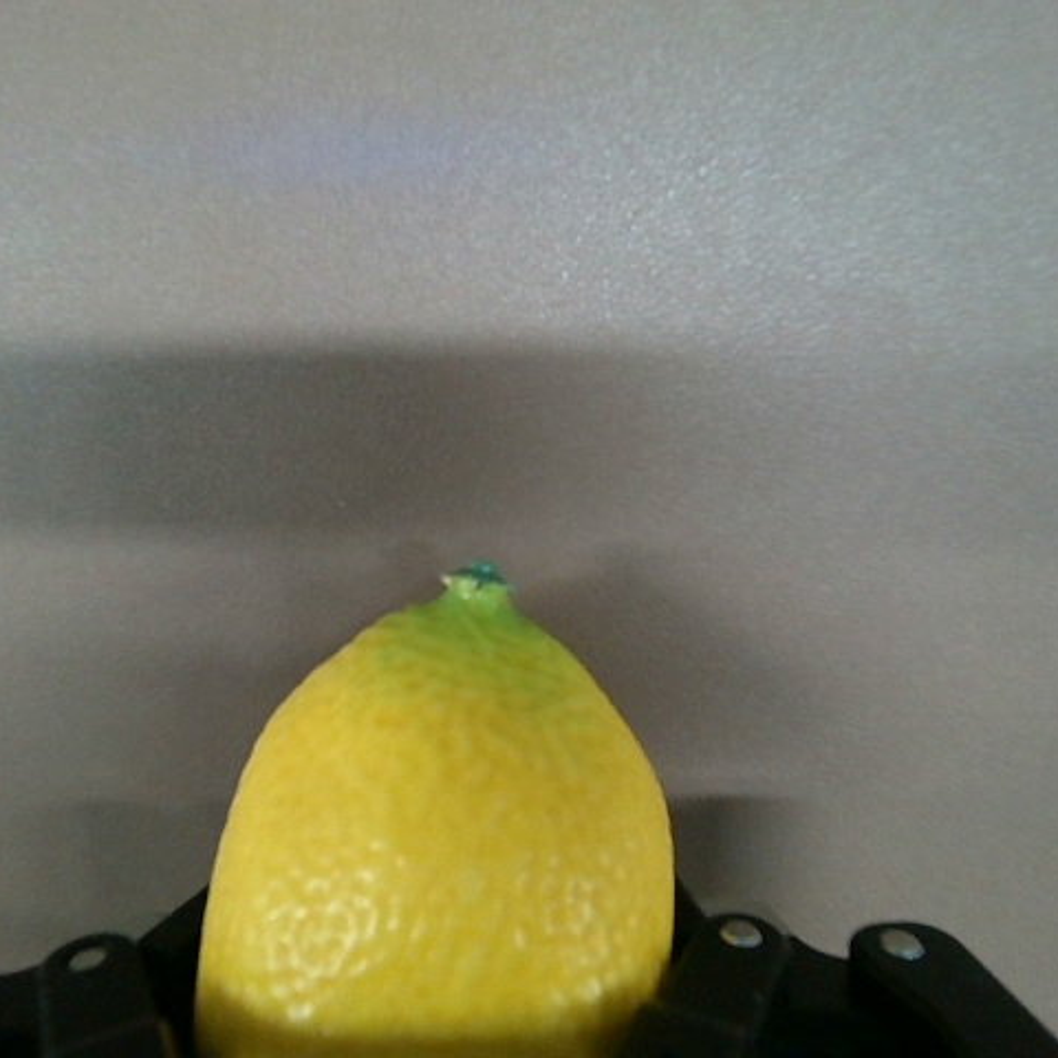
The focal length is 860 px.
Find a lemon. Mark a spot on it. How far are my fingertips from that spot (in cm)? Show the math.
Where the fingertips would meet: at (456, 843), depth ≈ 16.4 cm
Lemon: at (441, 882), depth ≈ 9.4 cm
Ahead = object depth − fingertip depth = 9.4 − 16.4 = -7.0 cm
Right of the fingertips ≈ 0.3 cm
Down from the fingertips ≈ -2.1 cm
Total distance = √(ahead² + right² + down²) = √((-7.0)² + 0.3² + (-2.1)²) = 7.3 cm
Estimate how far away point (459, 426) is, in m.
0.14
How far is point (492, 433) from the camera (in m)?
0.14
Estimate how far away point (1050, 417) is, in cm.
13.3
